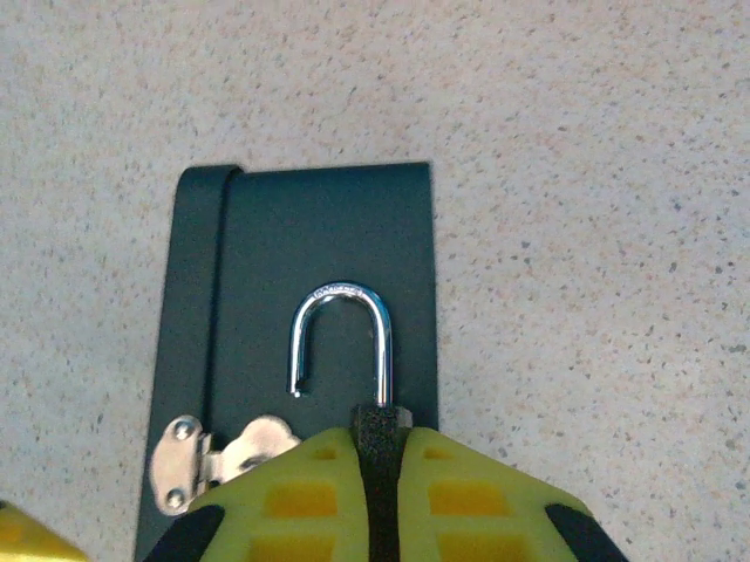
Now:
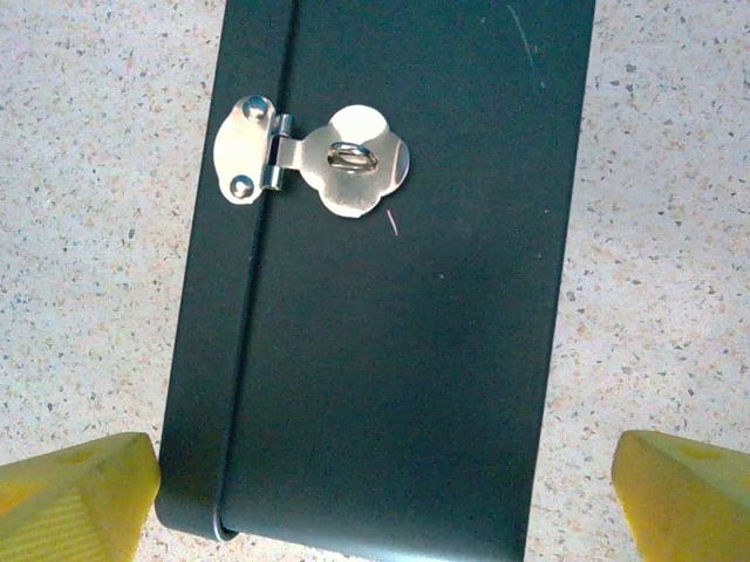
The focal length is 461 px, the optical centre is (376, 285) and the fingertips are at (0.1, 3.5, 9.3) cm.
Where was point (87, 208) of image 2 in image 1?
[60, 398]
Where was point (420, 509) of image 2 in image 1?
out of view
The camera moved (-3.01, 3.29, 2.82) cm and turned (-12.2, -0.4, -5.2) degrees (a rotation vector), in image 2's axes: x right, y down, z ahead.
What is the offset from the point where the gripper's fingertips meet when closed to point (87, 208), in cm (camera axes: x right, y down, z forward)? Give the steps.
Same point in image 1: (60, 398)
Lens distortion: small
With the camera's turn undone = (60, 398) rotated by (12.2, 0.4, 5.2) degrees = (67, 270)
Disparity in y = 270 − 208 = 62 px
Pixels from centre = 270 − 285 = -15 px
Depth = (focal length × move down − pixels from centre × move ahead) ÷ disparity = (461 × 3.29 − (-15) × 2.82) ÷ 62 = (1516.69 − (-42.3)) ÷ 62 = 1558.99 ÷ 62 = 25.1 cm
Right of the camera ≈ -15.9 cm
Down from the camera ≈ -4.3 cm
Offset = (right, down, depth) − fingertips = (-15.9, -4.3, 25.1) − (0.1, 3.5, 9.3) = (-16.0, -7.8, 15.8) cm
Would closing now pinch that exact spot? no
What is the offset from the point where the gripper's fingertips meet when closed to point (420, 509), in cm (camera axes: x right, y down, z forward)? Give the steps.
Same point in image 1: out of view, so can't triangulate
Depth ≈ 9.2 cm
Right of the camera = (x − centre x) × depth ÷ focal length = (420 − 376) × 9.2 ÷ 461 = 0.9 cm
Down from the camera = (y − centre y) × depth ÷ focal length = (509 − 285) × 9.2 ÷ 461 = 4.5 cm
Offset = (right, down, depth) − fingertips = (0.9, 4.5, 9.2) − (0.1, 3.5, 9.3) = (0.8, 1.0, -0.1) cm
Would closing now pinch that exact spot? yes
